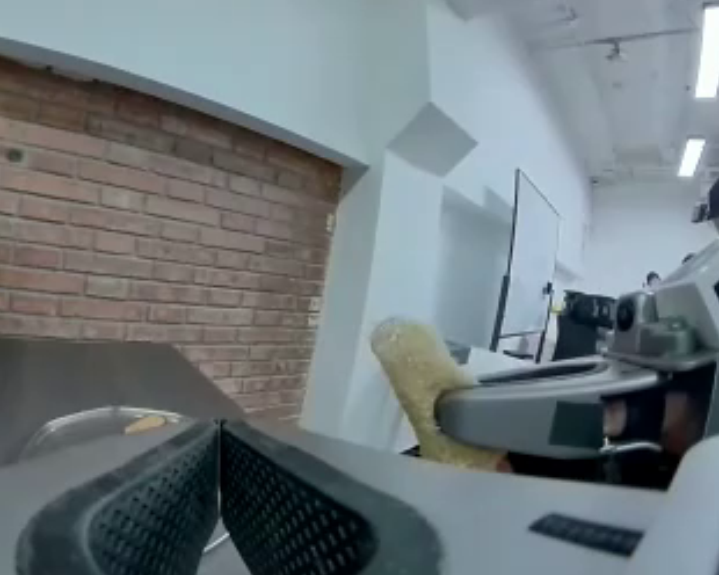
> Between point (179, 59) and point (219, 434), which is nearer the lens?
point (219, 434)
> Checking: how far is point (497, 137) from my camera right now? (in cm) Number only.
216.0
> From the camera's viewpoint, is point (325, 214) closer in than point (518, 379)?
No.
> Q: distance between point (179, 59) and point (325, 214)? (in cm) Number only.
75.9
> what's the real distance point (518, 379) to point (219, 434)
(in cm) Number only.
18.2
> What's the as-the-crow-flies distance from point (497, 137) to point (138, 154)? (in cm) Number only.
210.5
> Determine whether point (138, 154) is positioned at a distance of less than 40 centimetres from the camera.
No.
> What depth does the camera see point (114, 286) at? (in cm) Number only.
73.5
